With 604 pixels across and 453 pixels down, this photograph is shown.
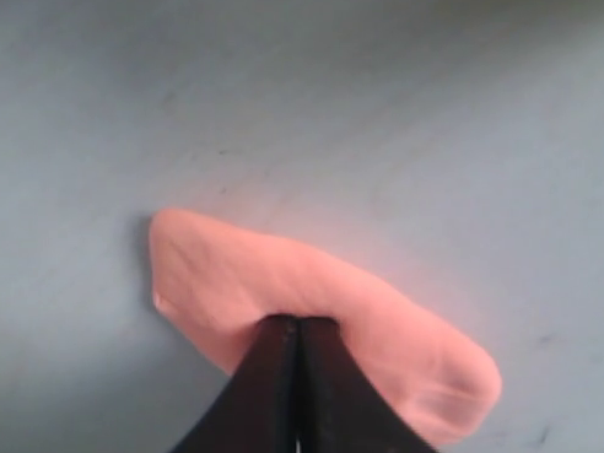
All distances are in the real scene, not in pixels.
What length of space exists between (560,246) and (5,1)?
104 millimetres

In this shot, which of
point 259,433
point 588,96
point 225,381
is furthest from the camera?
point 225,381

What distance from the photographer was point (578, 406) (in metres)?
0.124

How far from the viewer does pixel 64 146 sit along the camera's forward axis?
0.110 meters

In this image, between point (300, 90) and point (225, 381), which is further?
point (225, 381)

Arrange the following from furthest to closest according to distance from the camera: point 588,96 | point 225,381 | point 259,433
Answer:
1. point 225,381
2. point 588,96
3. point 259,433

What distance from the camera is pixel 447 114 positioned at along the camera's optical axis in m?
0.101

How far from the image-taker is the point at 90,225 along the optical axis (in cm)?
11.6

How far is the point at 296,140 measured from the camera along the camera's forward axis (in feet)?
0.345

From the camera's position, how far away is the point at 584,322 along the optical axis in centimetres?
11.6

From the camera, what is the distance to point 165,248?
113mm

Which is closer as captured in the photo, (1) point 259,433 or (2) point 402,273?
(1) point 259,433

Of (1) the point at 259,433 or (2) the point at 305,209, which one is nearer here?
(1) the point at 259,433

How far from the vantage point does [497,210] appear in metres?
0.108

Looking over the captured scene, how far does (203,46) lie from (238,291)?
44 millimetres

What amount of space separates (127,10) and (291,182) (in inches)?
1.58

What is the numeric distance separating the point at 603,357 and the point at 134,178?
0.311ft

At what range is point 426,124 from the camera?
0.102 metres

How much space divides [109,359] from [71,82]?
59 mm

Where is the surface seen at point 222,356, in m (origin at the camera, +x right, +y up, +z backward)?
(-0.016, -0.026, -0.122)

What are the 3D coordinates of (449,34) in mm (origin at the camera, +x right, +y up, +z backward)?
(23, 30, -95)

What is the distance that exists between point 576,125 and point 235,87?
57 millimetres

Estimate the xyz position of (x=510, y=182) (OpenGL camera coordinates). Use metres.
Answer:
(0.036, 0.008, -0.105)
